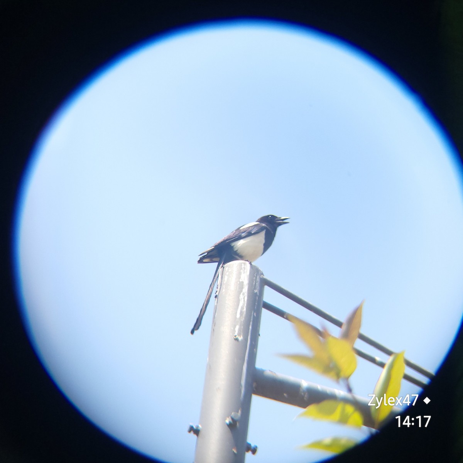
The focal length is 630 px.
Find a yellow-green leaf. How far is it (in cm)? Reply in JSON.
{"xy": [389, 386], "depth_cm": 103.4}
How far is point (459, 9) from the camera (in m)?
1.10
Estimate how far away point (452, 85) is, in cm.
105.5
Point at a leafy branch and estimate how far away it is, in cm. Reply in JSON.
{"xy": [340, 371], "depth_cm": 101.4}
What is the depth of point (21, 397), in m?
1.31
